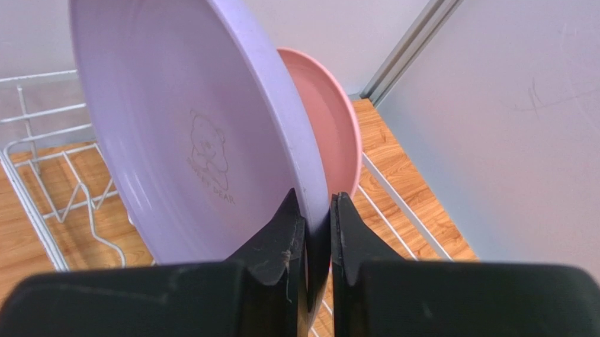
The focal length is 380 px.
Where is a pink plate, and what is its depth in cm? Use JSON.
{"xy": [334, 126], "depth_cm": 37.6}
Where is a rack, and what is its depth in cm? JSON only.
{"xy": [26, 121], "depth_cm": 35.3}
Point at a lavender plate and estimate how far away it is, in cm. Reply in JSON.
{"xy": [177, 121], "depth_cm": 20.3}
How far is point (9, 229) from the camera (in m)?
0.340
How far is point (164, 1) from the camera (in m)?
0.158
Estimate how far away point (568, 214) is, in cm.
51.9
